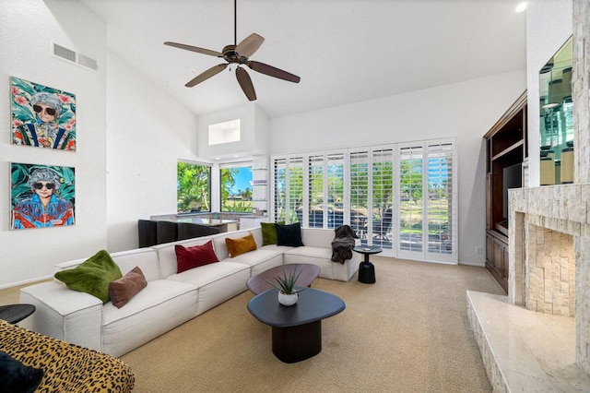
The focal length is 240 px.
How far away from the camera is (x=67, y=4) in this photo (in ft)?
12.3

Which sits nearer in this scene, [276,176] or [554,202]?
[554,202]

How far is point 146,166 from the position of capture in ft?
18.0

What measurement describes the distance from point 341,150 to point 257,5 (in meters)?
3.10

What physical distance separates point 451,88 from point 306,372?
5.19m

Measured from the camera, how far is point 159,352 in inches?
76.1

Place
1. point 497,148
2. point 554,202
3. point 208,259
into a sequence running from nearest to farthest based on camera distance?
point 554,202 → point 208,259 → point 497,148

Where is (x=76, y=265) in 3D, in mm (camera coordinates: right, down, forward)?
(-1975, 622, 2145)

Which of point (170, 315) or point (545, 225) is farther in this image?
point (170, 315)

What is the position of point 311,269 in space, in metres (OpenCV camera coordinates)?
(0.21, 0.93, 3.01)

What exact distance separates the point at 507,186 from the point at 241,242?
13.4 feet

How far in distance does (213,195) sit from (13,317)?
5.92 metres

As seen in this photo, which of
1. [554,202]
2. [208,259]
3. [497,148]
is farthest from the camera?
[497,148]

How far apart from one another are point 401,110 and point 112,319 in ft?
18.0

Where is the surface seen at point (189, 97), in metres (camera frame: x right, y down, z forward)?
(-2.62, -2.46, 5.87)

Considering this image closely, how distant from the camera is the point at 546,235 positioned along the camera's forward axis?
6.75 feet

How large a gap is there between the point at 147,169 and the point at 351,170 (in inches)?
185

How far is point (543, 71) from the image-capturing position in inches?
78.9

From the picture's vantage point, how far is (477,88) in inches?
168

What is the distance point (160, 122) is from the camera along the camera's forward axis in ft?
18.9

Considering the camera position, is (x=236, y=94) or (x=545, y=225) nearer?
(x=545, y=225)

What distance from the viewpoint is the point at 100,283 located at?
1.96 m

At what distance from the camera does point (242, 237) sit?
3.82 m
